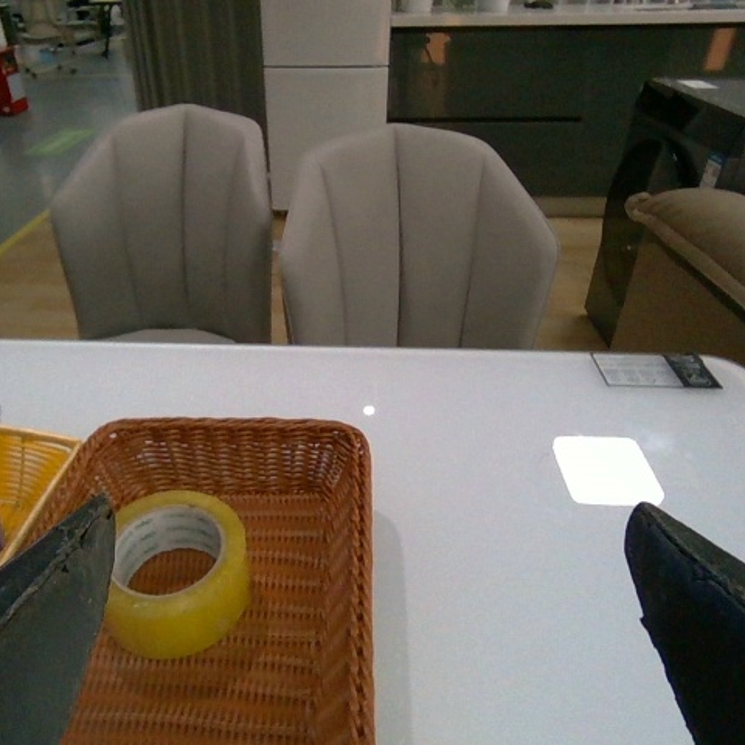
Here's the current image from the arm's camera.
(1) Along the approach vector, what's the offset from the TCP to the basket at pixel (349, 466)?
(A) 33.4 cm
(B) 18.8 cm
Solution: A
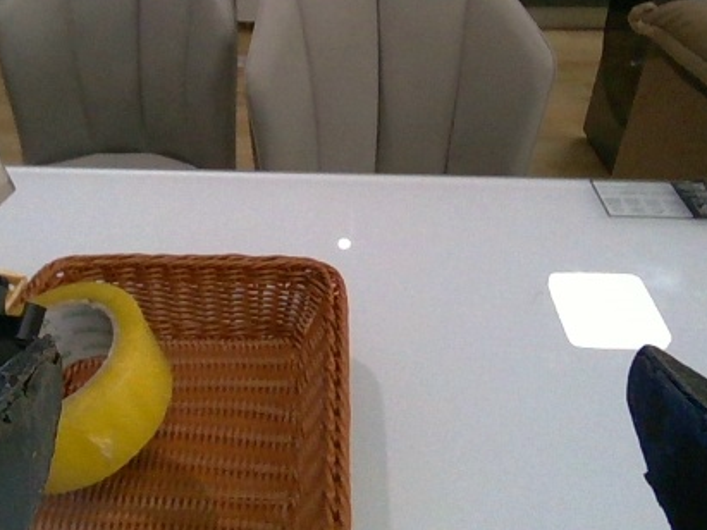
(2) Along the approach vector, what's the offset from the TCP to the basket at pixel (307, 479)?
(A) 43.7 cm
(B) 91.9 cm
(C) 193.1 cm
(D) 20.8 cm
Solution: D
